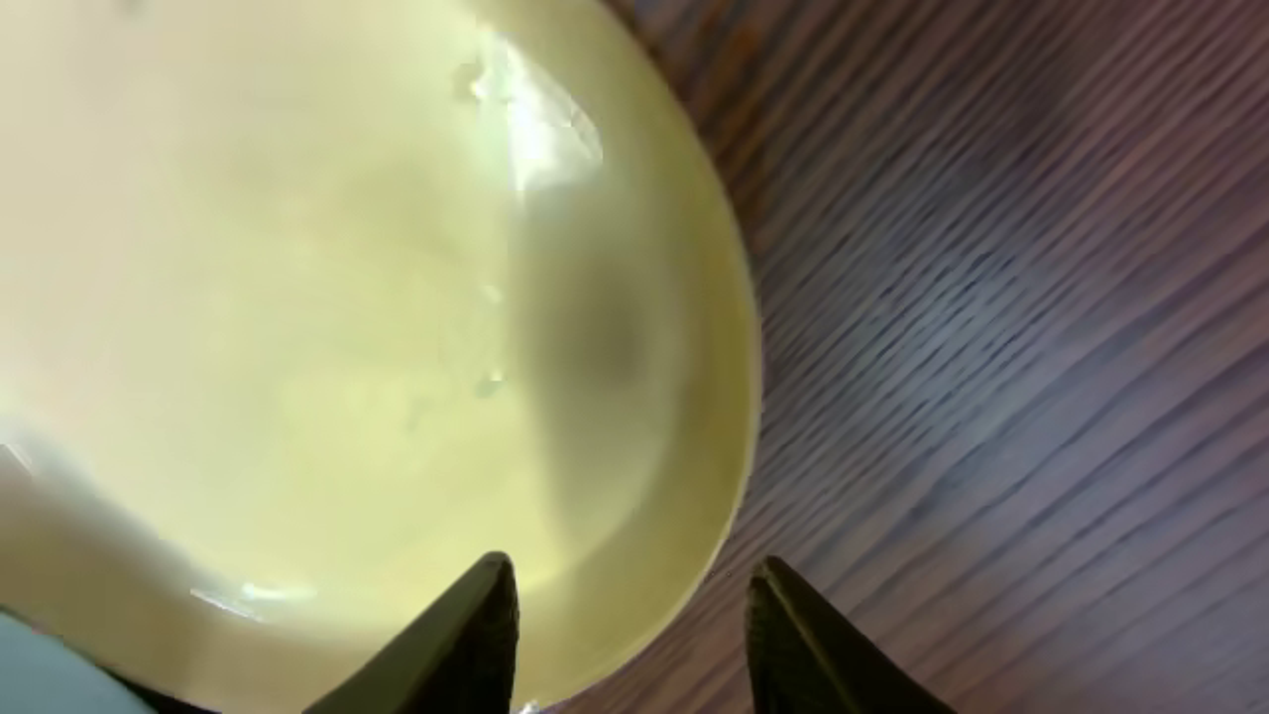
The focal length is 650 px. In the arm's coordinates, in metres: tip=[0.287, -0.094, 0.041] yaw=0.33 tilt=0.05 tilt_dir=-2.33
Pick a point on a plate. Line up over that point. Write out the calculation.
Plate: at (381, 324)
Going straight down, the gripper lands at: (639, 434)
Error right in the picture ≈ -0.052 m
Error up in the picture ≈ 0.022 m
Picture right, in the arm's axes = (cos(yaw), sin(yaw)) = (cos(0.33), sin(0.33)) = (0.946, 0.324)
Picture up, in the arm's axes = (-sin(yaw), cos(yaw)) = (-0.324, 0.946)
Move = error right × picture right + error up × picture up = -0.052 × (0.946, 0.324) + 0.022 × (-0.324, 0.946) = (-0.056, 0.004) m
New position = tip + move = (0.287, -0.094) + (-0.056, 0.004) = (0.231, -0.090) m
Distance to move = √((-0.056)² + 0.004²) = 0.056 m
Lined up to begin with (within 0.02 m)? 0.056 ≥ 0.02, so no
